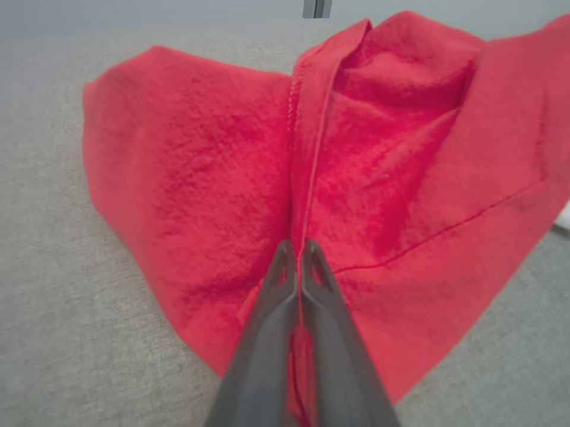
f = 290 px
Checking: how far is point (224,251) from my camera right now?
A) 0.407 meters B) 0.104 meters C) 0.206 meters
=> B)
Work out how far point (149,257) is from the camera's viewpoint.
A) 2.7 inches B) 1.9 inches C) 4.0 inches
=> C)
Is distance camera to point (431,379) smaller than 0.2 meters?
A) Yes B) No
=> A)
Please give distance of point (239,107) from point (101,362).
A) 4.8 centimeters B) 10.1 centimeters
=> B)
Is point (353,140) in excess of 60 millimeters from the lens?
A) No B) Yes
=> B)
